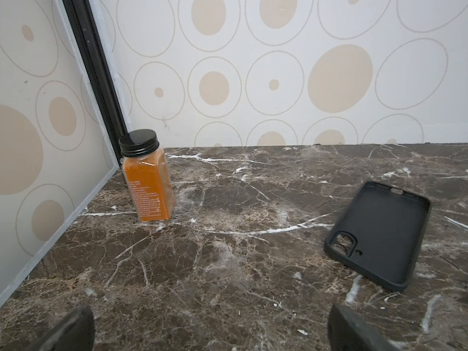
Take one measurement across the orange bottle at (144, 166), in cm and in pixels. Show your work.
Physical size: about 10.6 cm
Opposite edges: (136, 129), (156, 220)
Apparent size = sqrt((156 - 136)^2 + (220 - 129)^2) = 93 px
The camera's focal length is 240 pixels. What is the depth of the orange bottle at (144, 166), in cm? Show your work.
Distance from the camera = focal length * physical size / apparent size = 240 * 10.6 / 93 = 27.4 cm
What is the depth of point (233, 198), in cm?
33.3
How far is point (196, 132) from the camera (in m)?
0.50
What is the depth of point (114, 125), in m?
0.49
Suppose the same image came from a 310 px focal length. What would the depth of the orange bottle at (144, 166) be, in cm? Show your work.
Distance from the camera = focal length * physical size / apparent size = 310 * 10.6 / 93 = 35.3 cm
